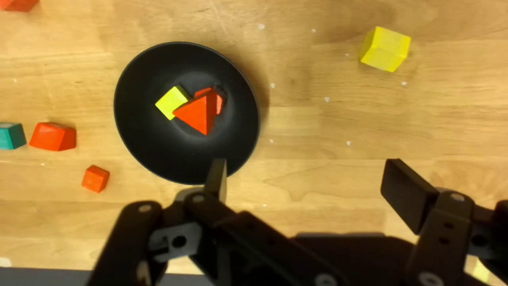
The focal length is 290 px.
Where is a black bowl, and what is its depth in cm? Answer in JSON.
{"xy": [172, 149], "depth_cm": 39.7}
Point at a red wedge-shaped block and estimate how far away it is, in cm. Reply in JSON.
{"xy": [196, 112], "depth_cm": 32.3}
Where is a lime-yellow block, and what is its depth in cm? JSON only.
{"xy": [385, 46], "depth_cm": 31.4}
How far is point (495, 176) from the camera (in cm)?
39.8
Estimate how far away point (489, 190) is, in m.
0.406
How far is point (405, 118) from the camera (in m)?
0.379
